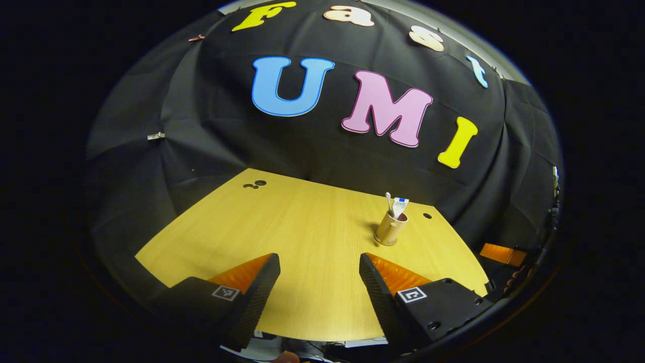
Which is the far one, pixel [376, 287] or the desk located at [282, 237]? The desk located at [282, 237] is more distant.
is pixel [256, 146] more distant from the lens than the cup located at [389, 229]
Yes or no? yes
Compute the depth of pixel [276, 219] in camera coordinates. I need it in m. 0.493 metres.
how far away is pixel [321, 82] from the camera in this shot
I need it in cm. It's 49.6 centimetres away.
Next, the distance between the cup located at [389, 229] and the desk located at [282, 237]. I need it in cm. Around 32.1 centimetres.
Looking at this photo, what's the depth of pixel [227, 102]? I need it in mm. Close to 543 millimetres.
